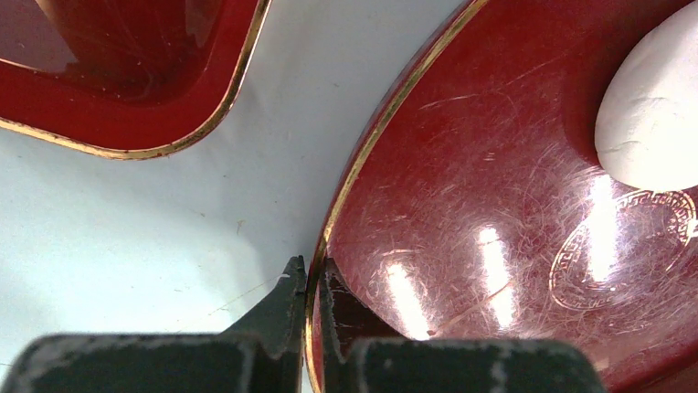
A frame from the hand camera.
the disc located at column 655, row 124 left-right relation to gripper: right
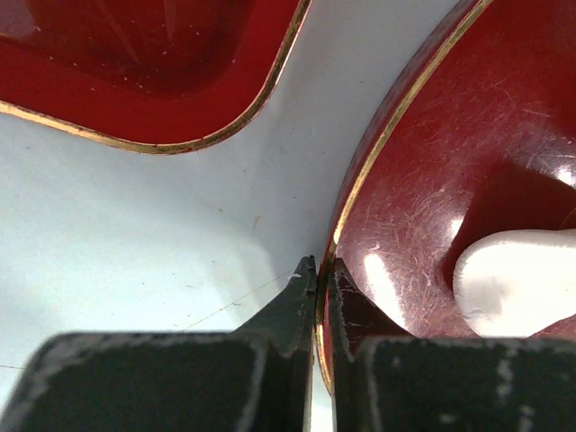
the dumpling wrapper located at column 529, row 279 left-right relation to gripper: right
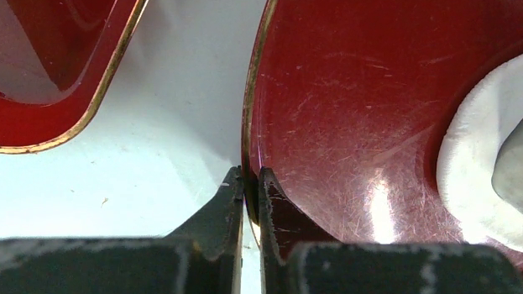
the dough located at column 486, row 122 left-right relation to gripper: right
